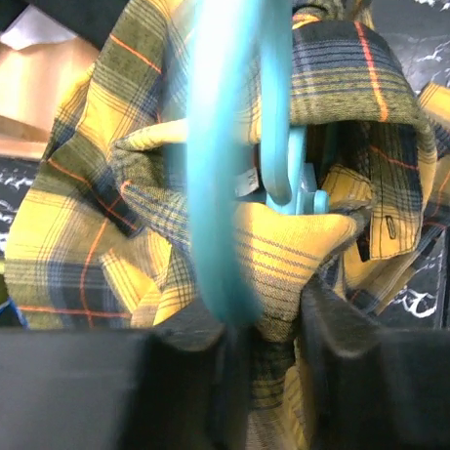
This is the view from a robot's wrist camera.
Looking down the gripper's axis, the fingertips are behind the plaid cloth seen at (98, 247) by 7.4 centimetres.
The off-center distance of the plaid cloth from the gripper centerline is 12.7 centimetres to the left.
